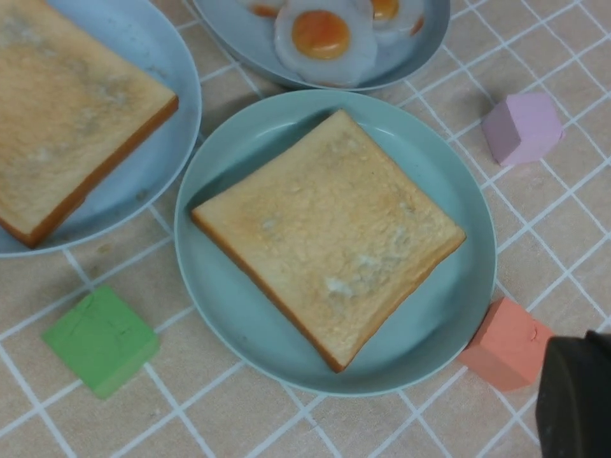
depth at the orange-red block at pixel (505, 343):
30.8 cm.
the mint-green empty plate physical width:
18.4 cm.
the green block at pixel (100, 340) width (real):
4.2 cm.
